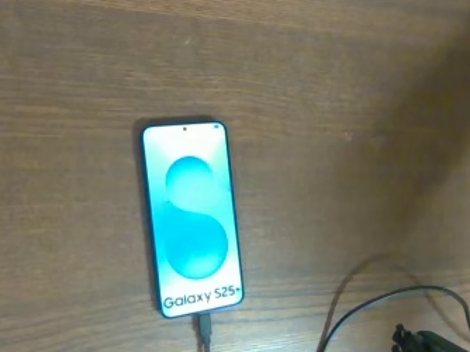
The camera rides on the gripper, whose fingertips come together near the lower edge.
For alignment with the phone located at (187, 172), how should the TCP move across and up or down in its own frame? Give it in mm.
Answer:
left by 7 mm and down by 83 mm
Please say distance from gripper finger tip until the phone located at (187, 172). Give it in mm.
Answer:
around 290 mm
